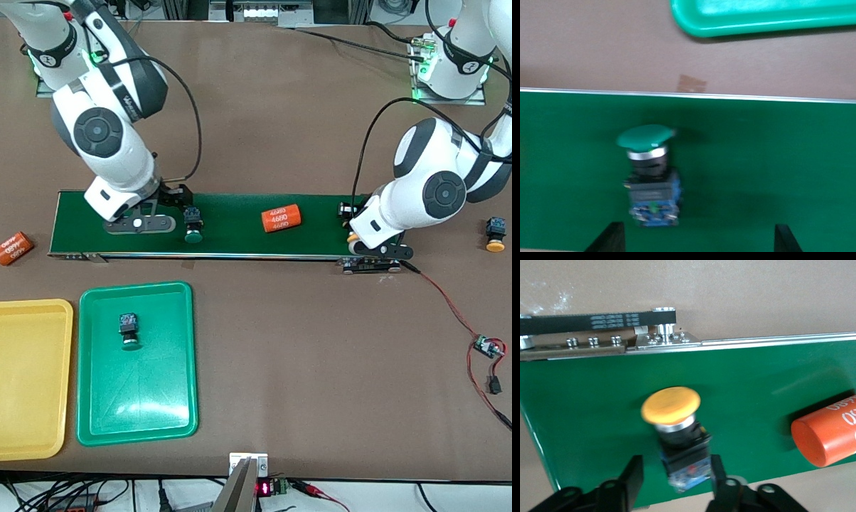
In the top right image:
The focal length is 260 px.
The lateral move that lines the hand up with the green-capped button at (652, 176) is 3.7 cm left.
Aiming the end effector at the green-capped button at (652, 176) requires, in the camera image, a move up.
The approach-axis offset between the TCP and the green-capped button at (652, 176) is 2.6 cm.
